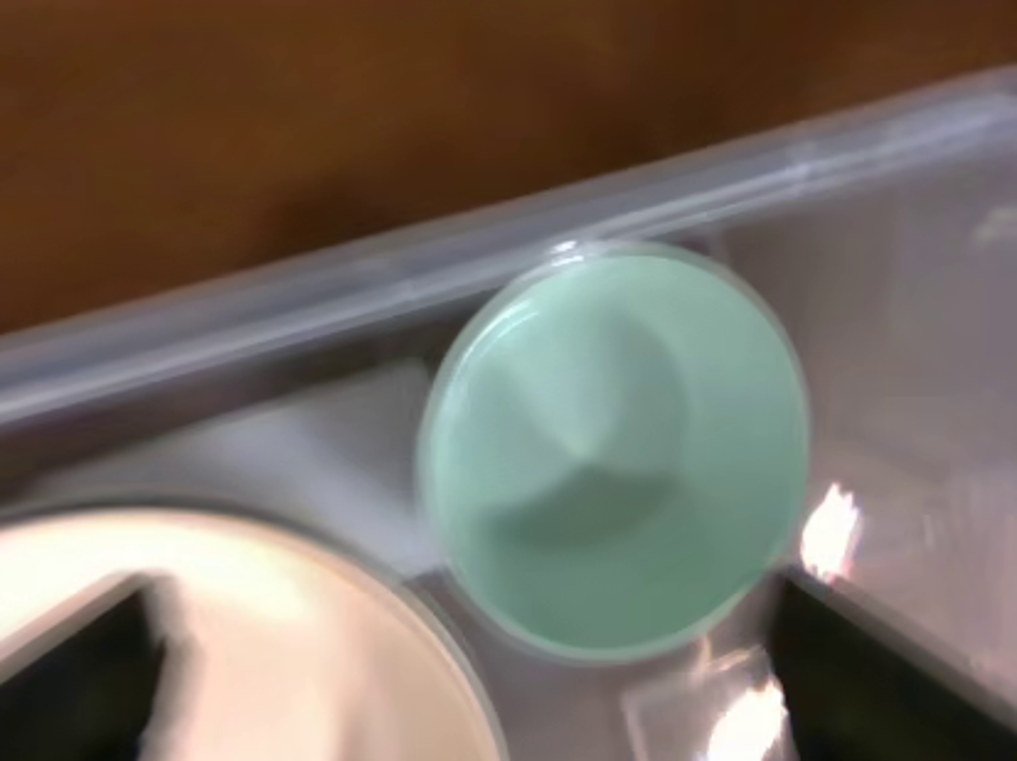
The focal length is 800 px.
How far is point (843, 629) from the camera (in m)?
0.079
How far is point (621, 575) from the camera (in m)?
0.252
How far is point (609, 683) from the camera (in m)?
0.299
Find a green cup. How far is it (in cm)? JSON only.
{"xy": [614, 449], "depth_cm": 26.5}
